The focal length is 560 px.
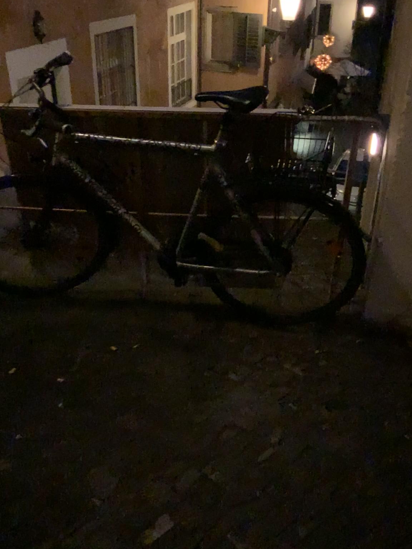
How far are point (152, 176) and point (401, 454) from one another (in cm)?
150

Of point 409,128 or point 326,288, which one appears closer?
point 409,128

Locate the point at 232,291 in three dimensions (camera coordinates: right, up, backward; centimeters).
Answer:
(13, -8, -283)

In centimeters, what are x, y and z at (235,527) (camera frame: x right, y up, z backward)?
(9, -74, -166)

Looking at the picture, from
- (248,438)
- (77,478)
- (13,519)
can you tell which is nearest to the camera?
(13,519)

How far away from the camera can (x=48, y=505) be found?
5.66 ft

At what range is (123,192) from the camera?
2561 millimetres

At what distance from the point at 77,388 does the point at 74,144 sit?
1062 mm

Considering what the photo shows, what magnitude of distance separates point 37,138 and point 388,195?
1468 millimetres

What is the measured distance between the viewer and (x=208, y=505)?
68.0 inches

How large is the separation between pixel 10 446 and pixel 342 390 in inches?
48.6

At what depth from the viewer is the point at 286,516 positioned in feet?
5.54

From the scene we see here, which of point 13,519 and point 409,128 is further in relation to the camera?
point 409,128

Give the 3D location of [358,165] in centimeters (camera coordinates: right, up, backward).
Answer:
(97, 69, -359)

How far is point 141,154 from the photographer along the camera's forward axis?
8.00 feet

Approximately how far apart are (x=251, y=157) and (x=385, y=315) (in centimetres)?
93

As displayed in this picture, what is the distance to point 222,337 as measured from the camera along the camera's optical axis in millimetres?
2496

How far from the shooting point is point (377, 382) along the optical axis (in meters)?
2.24

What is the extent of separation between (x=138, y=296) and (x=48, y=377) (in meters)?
0.67

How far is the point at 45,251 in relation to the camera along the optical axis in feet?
8.95

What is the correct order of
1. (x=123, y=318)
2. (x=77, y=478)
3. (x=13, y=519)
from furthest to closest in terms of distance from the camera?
(x=123, y=318), (x=77, y=478), (x=13, y=519)

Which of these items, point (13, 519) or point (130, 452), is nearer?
point (13, 519)

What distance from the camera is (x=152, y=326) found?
8.44ft
